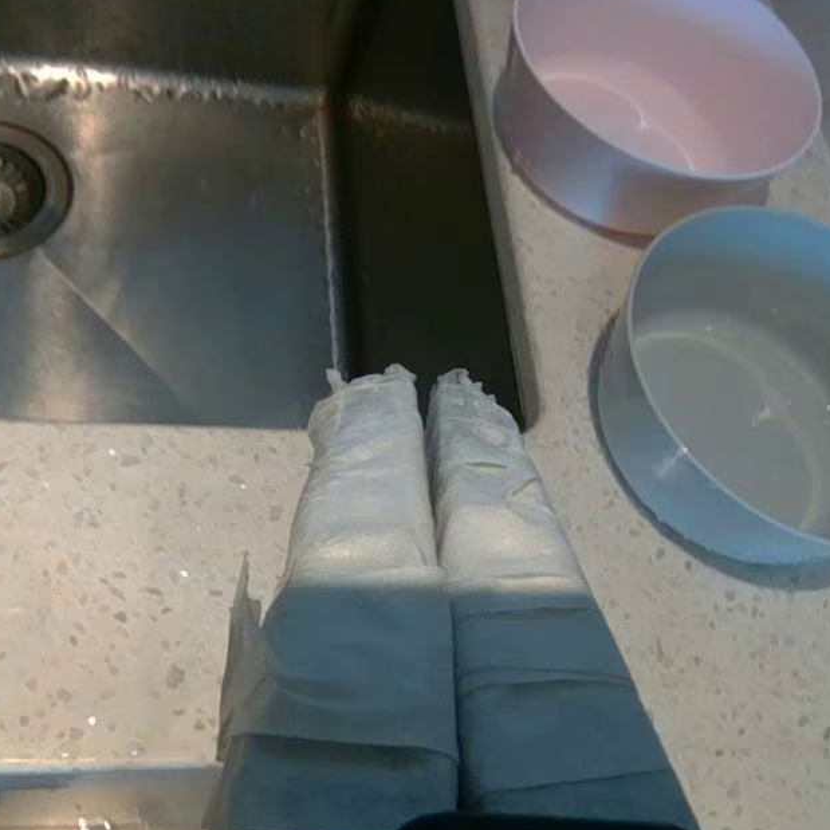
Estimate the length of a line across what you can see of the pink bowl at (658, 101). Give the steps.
Physical size ~ 12.2 cm
Edge pixels: (492, 101), (822, 101)
Size in the image = 822 - 492 = 330 px
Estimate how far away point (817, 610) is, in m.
0.27
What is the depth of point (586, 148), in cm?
29.2
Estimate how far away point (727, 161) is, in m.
0.35
